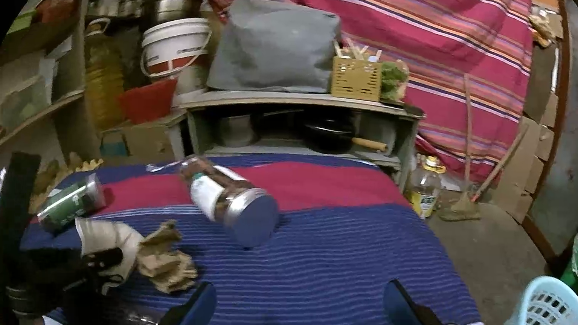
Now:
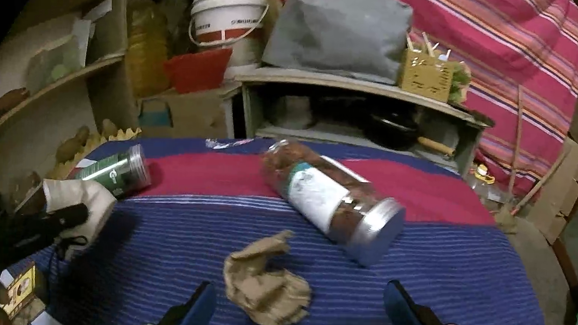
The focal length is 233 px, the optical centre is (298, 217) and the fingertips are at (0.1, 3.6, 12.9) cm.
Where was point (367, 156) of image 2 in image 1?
[273, 161]
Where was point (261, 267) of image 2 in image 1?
[164, 251]
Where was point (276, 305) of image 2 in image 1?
[173, 278]
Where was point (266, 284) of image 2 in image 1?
[162, 260]
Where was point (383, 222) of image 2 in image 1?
[244, 207]
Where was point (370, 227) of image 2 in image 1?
[233, 213]
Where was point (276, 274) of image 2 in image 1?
[171, 254]
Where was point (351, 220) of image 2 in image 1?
[223, 210]
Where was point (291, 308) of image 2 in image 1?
[180, 278]
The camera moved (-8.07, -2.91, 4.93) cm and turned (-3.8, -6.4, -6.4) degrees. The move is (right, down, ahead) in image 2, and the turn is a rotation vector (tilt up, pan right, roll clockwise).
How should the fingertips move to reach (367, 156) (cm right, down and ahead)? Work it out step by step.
Match in image 1: (273, 161)
Lens distortion: too large to triangulate
Estimated depth ≈ 29.0 cm
Right of the camera ≈ 9.1 cm
Down from the camera ≈ -8.0 cm
From the fingertips = (right, down, depth) - fingertips = (9.1, -8.0, 29.0) - (0.1, 3.6, 12.9) = (9.0, -11.6, 16.1) cm
Between the fingers? no
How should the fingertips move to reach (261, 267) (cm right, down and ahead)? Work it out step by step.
Match in image 1: (164, 251)
Lens distortion: too large to triangulate
Estimated depth ≈ 15.5 cm
Right of the camera ≈ -2.6 cm
Down from the camera ≈ 3.4 cm
From the fingertips = (right, down, depth) - fingertips = (-2.6, 3.4, 15.5) - (0.1, 3.6, 12.9) = (-2.7, -0.2, 2.6) cm
Between the fingers? no
